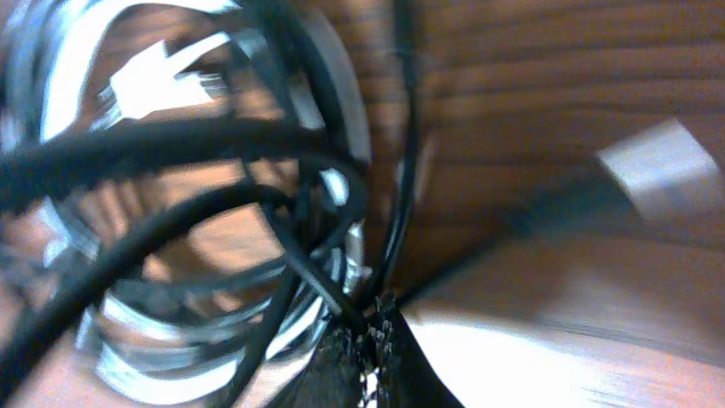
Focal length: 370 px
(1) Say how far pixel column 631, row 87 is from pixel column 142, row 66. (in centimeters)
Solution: 14 cm
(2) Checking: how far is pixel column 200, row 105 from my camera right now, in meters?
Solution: 0.11 m
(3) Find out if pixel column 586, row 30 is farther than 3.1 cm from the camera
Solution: yes
